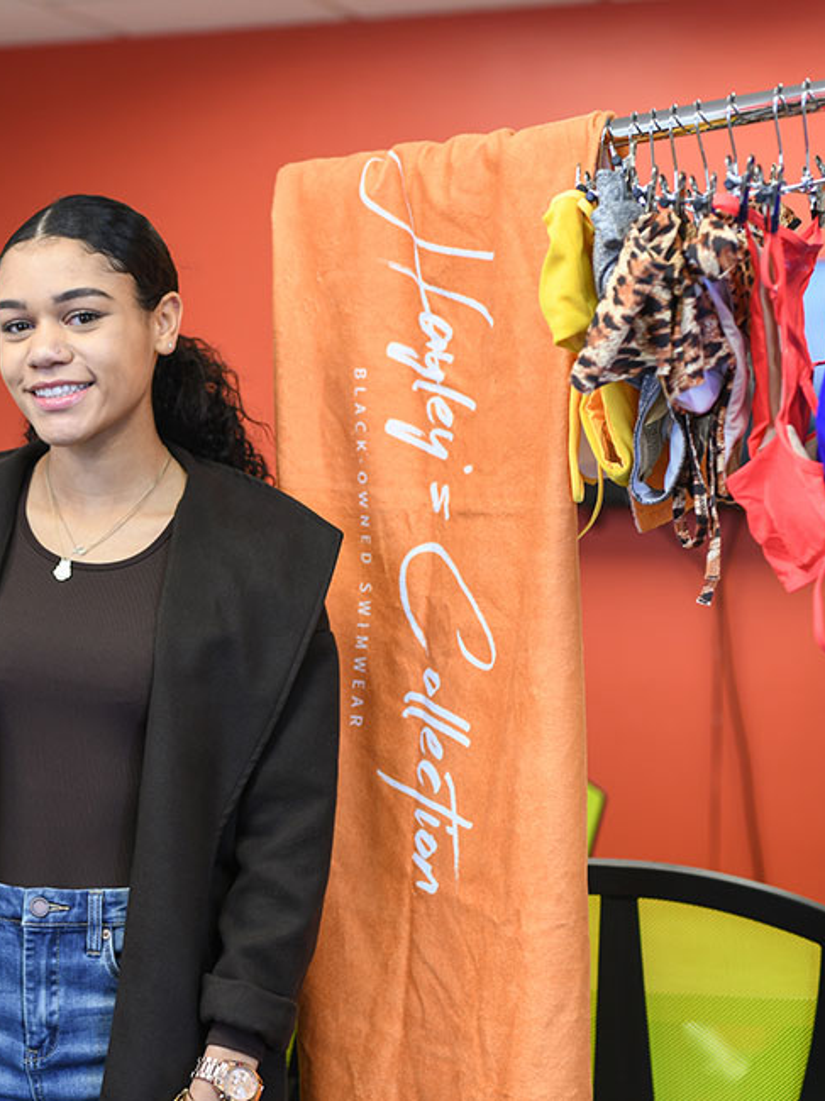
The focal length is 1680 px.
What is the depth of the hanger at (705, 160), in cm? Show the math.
Endpoints: (698, 100), (711, 207)
True size ≈ 9.8 cm
Size in pixels = √((711 − 698)² + (207 − 100)²) = 108 px
Distance from the camera = focal length × true size / size in pixels = 1680 × 9.8 / 108 = 152.4 cm
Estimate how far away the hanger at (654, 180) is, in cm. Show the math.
Endpoints: (653, 109), (652, 206)
True size ≈ 9.0 cm
Size in pixels = √((653 − 652)² + (206 − 109)²) = 97 px
Distance from the camera = focal length × true size / size in pixels = 1680 × 9.0 / 97 = 155.9 cm
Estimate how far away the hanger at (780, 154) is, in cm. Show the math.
Endpoints: (776, 86), (778, 225)
True size ≈ 12.5 cm
Size in pixels = √((778 − 776)² + (225 − 86)²) = 139 px
Distance from the camera = focal length × true size / size in pixels = 1680 × 12.5 / 139 = 151.1 cm
